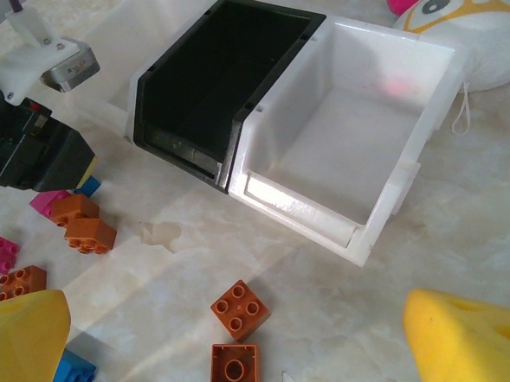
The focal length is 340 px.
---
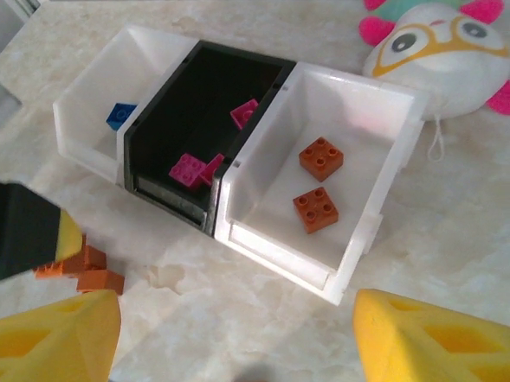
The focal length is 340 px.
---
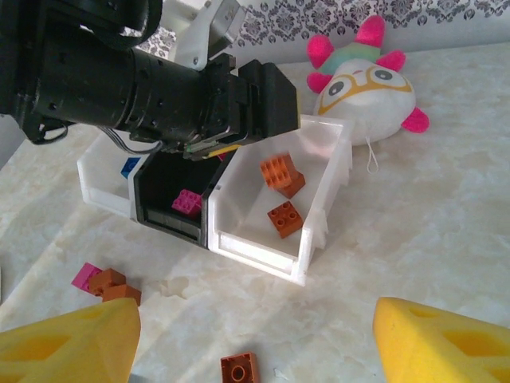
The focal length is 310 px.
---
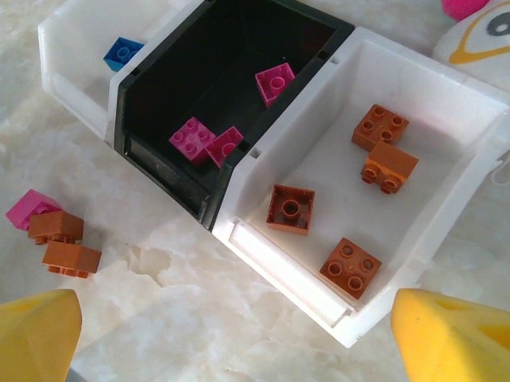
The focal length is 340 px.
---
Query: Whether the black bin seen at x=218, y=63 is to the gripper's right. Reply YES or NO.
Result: NO
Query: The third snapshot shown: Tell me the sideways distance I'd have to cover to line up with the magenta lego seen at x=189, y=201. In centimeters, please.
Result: Left: 8.9cm
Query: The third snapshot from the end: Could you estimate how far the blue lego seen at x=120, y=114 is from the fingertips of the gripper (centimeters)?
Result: 39.0cm
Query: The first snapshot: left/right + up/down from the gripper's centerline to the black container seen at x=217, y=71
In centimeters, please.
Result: Left: 1.9cm, then up: 1.3cm
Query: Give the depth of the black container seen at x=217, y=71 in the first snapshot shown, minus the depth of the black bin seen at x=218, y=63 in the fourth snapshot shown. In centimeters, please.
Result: 6.5cm
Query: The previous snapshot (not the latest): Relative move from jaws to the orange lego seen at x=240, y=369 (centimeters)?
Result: Left: 1.4cm, then down: 20.8cm, then forward: 12.7cm
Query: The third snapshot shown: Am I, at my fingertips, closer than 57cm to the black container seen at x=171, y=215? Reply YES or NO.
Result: YES
